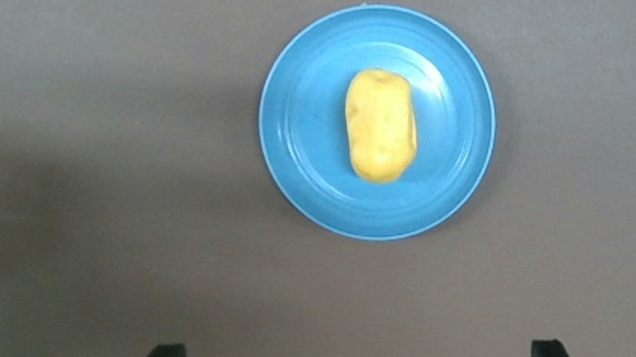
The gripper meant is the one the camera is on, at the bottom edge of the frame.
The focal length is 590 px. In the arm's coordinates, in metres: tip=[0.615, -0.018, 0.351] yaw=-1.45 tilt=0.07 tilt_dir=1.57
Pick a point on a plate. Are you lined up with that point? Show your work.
Plate: at (397, 39)
Where the gripper would land: (410, 167)
Offset right in the image ≈ -0.010 m
Offset up in the image ≈ 0.109 m
Image right, in the arm's axes = (cos(yaw), sin(yaw)) = (cos(-1.45), sin(-1.45)) = (0.121, -0.993)
Image up, in the arm's axes = (-sin(yaw), cos(yaw)) = (0.993, 0.121)
Move = offset right · image right + offset up · image up = -0.010 · (0.121, -0.993) + 0.109 · (0.993, 0.121) = (0.107, 0.023) m
Goal = tip + move = (0.615, -0.018) + (0.107, 0.023) = (0.722, 0.005) m
Length of the move = √(0.107² + 0.023²) = 0.109 m
Lined up (within 0.02 m)? 0.109 ≥ 0.02, so no
